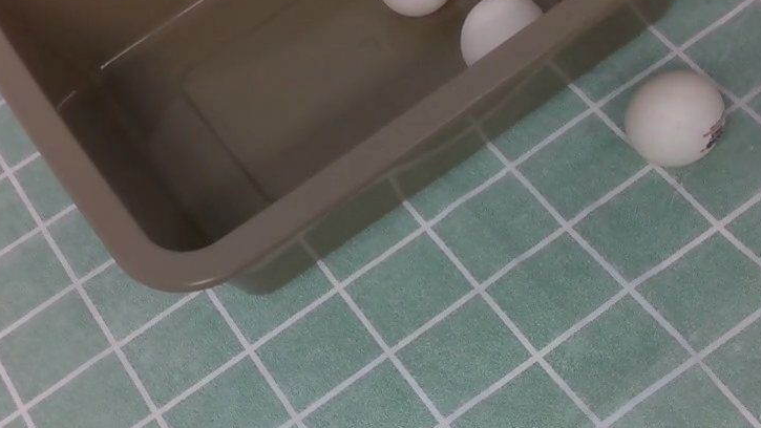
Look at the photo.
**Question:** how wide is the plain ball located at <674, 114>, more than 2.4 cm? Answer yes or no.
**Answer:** Yes.

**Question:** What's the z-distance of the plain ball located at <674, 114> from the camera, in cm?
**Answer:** ~38.9 cm.

